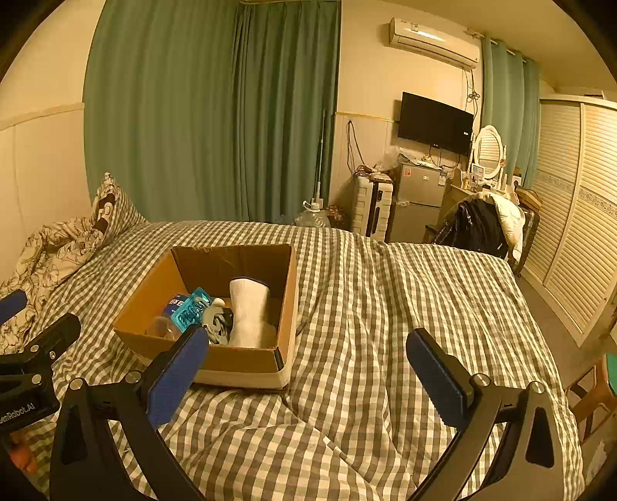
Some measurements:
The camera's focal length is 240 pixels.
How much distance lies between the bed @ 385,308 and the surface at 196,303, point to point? About 326 mm
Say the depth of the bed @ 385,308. About 418 mm
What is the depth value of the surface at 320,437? About 203 mm
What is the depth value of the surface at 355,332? About 359 mm
